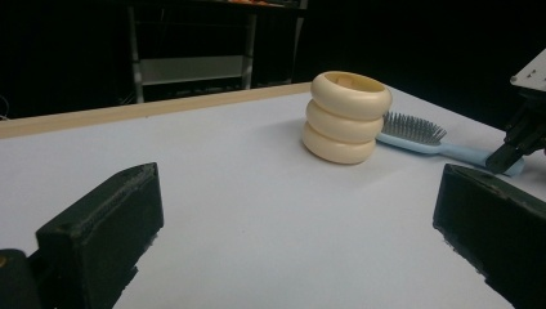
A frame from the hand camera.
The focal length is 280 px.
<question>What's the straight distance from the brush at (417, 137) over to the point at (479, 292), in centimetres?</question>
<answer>It comes to 24.4 centimetres.</answer>
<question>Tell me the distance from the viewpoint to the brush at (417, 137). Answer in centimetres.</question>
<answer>About 42.1 centimetres.</answer>
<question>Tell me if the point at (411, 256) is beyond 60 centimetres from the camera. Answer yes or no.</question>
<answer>no</answer>
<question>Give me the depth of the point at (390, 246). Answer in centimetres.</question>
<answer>The point at (390, 246) sits about 25.8 centimetres away.</answer>
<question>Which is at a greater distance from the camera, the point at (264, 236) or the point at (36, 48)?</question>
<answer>It's the point at (36, 48).</answer>
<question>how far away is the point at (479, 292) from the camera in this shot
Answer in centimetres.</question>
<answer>About 22.9 centimetres from the camera.</answer>
